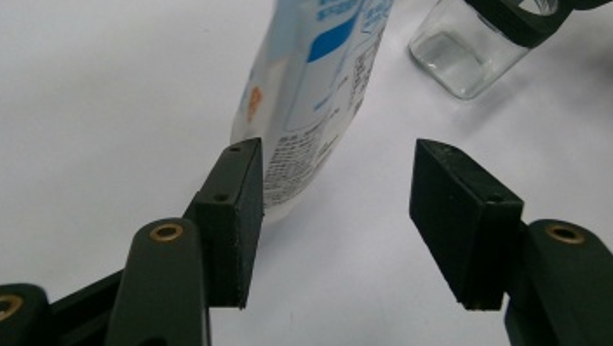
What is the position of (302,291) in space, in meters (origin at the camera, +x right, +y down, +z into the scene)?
(-0.002, 0.064, 0.207)

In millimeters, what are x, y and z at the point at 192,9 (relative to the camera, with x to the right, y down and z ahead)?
(-82, -117, 266)

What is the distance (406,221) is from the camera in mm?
245

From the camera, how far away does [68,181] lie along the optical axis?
0.639 feet

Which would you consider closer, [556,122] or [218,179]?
[218,179]

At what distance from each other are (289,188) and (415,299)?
114 millimetres

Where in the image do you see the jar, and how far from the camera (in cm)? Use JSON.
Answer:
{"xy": [481, 33], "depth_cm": 25.7}

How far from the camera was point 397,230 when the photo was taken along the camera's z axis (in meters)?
0.240

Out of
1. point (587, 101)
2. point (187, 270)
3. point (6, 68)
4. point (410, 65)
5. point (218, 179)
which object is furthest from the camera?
point (587, 101)

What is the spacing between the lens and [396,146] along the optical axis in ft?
0.878

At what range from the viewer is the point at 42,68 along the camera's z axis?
21.6 centimetres

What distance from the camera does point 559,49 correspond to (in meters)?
0.382

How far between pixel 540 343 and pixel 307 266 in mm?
154

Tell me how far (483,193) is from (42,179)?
0.206 m

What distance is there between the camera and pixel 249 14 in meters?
0.280

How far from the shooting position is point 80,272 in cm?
18.0

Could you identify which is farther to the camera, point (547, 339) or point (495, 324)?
point (495, 324)

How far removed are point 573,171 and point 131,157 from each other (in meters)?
0.334

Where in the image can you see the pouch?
[316, 66]
